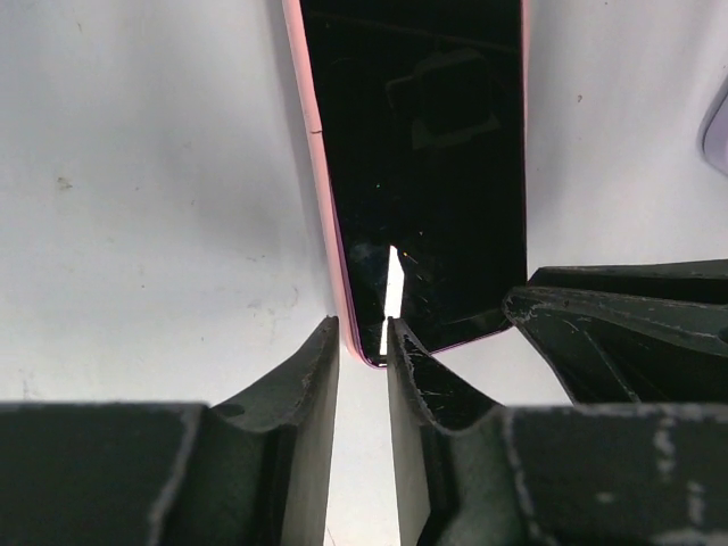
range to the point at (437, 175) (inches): 5.8
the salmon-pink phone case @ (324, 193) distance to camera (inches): 5.4
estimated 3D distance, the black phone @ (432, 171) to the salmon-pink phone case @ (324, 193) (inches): 1.4
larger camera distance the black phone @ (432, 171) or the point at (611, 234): point at (611, 234)
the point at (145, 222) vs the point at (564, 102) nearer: point at (145, 222)
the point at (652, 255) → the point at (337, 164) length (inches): 6.8
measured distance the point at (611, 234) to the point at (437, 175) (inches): 4.2
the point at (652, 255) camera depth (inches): 8.5
